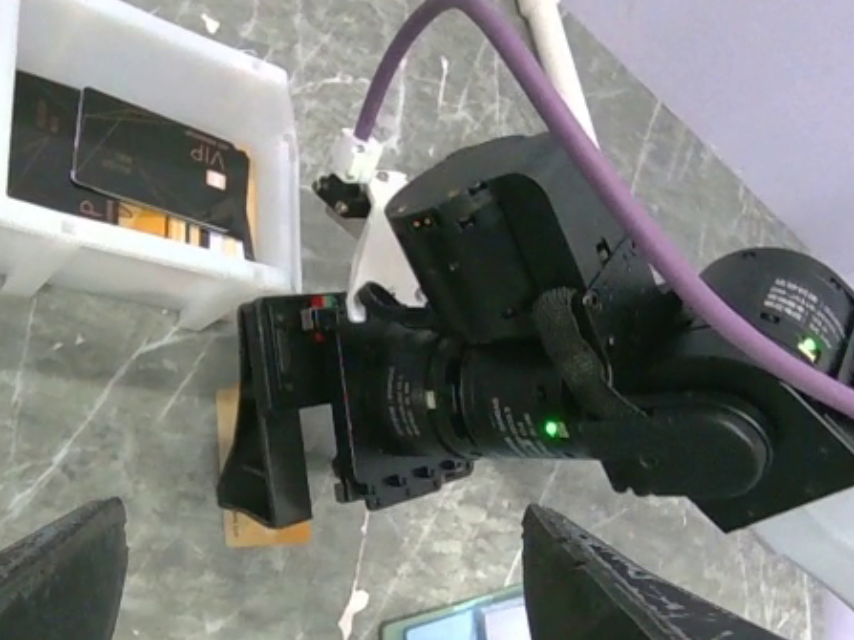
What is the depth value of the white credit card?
0.530 m
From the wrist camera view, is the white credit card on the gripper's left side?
Nope
